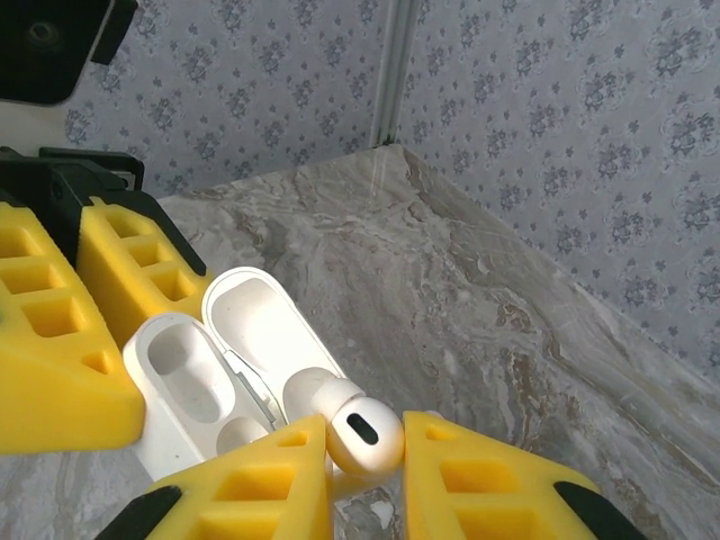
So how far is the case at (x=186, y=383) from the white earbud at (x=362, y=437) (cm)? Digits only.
4.8
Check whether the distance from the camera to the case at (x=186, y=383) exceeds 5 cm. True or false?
True
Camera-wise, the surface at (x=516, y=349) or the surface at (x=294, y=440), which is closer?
surface at (x=294, y=440)
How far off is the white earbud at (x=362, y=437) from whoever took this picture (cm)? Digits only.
8.4
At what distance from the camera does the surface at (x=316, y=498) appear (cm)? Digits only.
6.3
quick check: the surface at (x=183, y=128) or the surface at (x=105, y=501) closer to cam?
surface at (x=105, y=501)
